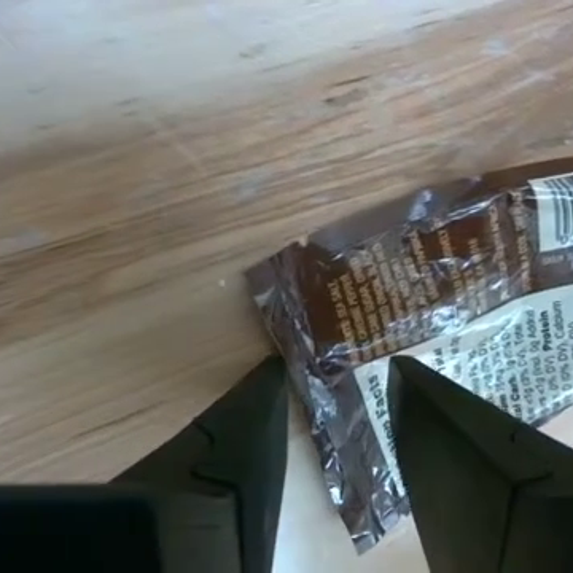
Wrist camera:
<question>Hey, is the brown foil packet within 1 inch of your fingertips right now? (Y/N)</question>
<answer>N</answer>
